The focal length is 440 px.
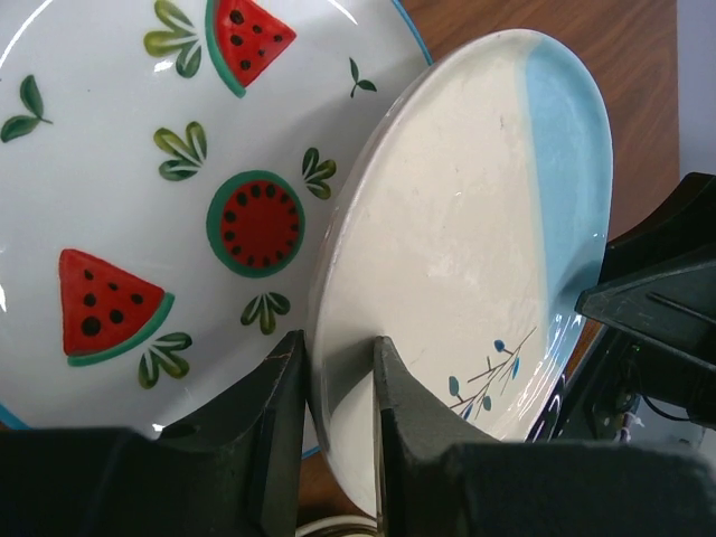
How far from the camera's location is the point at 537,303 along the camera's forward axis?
0.237m

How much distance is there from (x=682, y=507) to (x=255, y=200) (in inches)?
6.44

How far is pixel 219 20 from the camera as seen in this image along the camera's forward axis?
15.2cm

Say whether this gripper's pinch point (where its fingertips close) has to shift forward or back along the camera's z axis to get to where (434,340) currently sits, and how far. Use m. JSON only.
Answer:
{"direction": "forward", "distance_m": 0.034}

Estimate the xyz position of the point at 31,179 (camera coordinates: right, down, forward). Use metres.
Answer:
(-0.096, -0.027, 0.125)

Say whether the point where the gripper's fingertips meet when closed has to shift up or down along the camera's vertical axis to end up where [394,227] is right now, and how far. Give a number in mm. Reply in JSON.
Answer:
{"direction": "up", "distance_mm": 40}

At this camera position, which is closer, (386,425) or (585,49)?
(386,425)

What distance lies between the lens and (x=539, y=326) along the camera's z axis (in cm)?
24.2

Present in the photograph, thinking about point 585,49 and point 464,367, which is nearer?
point 464,367

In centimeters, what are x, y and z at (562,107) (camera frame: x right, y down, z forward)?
(9.2, -7.7, 20.2)

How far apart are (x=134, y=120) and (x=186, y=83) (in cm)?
2.2

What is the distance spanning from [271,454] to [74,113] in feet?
0.388

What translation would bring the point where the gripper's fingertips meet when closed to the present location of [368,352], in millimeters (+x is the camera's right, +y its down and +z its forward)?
(9, 3, 3)

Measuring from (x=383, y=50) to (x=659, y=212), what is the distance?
7.58 inches

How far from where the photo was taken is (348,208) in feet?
0.420

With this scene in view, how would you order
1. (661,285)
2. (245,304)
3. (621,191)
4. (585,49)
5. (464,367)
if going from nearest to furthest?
1. (245,304)
2. (464,367)
3. (661,285)
4. (585,49)
5. (621,191)

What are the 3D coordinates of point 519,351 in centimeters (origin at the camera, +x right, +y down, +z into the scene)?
(8.3, 4.3, 23.4)

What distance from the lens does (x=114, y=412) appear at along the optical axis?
6.00 inches

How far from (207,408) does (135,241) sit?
0.087m

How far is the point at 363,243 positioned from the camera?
0.141 m

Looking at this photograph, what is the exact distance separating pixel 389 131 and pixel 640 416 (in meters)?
0.645

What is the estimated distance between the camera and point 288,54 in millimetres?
172

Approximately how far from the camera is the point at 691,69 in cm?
52.8

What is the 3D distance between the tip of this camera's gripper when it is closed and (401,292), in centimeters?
2.9

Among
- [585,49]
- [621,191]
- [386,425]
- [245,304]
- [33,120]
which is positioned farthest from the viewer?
[621,191]

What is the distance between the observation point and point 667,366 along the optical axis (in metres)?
0.449

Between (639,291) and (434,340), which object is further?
(639,291)
